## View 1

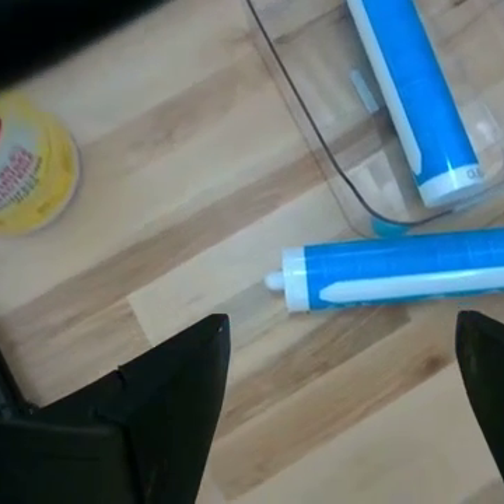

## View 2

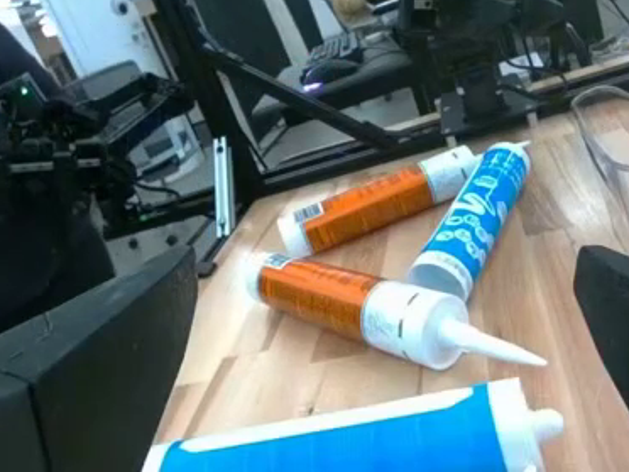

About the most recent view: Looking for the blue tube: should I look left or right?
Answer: right
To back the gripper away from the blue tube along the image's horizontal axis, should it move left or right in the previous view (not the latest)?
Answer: left
